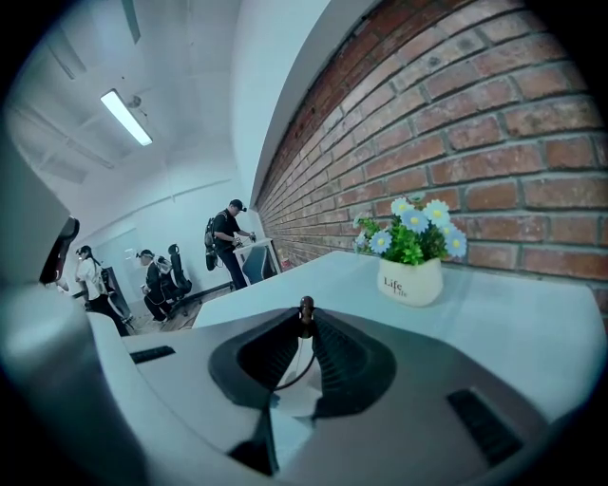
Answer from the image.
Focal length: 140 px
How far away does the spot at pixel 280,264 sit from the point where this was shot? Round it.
Around 224 cm.
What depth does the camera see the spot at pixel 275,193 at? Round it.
Around 131 cm.
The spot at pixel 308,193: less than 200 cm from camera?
Yep.
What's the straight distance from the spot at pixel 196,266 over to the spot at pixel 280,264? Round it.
Around 185 cm.
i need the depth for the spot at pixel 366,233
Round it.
Around 27 cm.
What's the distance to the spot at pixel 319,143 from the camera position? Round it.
Around 53 cm.
